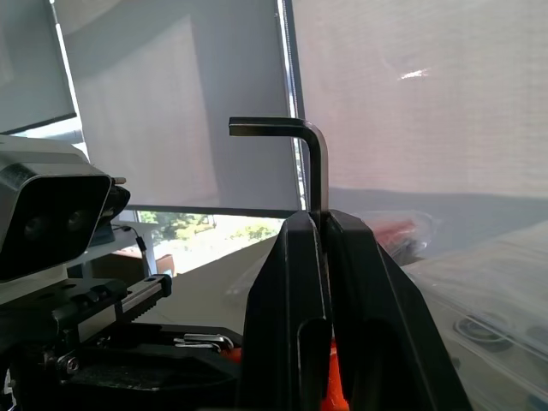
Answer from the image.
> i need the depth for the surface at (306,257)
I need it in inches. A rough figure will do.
3
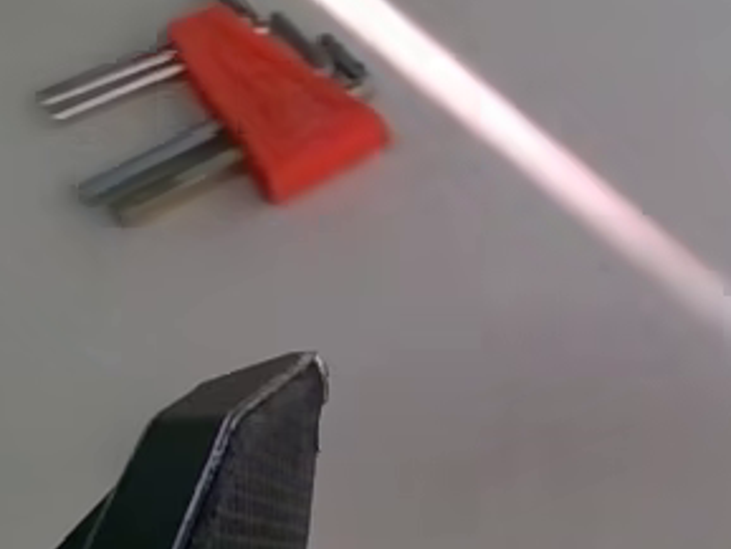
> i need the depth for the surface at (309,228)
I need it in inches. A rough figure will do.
7
